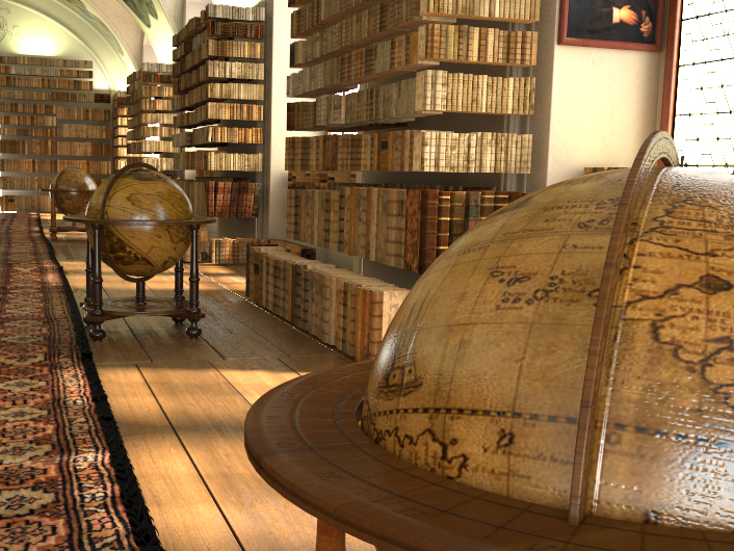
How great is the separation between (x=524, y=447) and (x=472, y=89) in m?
5.59

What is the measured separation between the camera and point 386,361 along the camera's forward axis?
1391 mm

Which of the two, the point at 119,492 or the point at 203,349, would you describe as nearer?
the point at 119,492

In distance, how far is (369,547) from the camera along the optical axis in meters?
3.40

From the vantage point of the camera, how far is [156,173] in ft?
24.9

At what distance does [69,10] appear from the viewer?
96.4 feet

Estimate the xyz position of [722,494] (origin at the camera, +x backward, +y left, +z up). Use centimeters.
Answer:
(-105, -40, -24)

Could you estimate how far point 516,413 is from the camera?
1.14 metres

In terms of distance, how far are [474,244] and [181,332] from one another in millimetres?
6765

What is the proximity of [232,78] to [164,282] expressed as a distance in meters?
3.94

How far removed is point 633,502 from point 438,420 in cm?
27

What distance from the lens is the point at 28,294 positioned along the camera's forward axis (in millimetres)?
9686

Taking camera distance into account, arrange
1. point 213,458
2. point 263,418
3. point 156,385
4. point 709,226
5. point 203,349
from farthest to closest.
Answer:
point 203,349
point 156,385
point 213,458
point 263,418
point 709,226

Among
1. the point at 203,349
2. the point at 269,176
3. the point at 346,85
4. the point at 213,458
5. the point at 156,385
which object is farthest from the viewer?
the point at 269,176

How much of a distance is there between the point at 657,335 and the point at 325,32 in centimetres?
782

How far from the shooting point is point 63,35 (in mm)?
29396

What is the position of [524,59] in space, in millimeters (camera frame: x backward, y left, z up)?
(-6610, -1104, 1517)

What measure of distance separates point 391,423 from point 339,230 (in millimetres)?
6897

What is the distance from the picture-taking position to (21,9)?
2886cm

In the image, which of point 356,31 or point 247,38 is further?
point 247,38

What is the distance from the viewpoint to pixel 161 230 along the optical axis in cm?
737

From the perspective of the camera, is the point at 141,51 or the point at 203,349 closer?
the point at 203,349

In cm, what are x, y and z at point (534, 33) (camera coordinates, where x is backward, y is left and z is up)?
(-661, -117, 170)
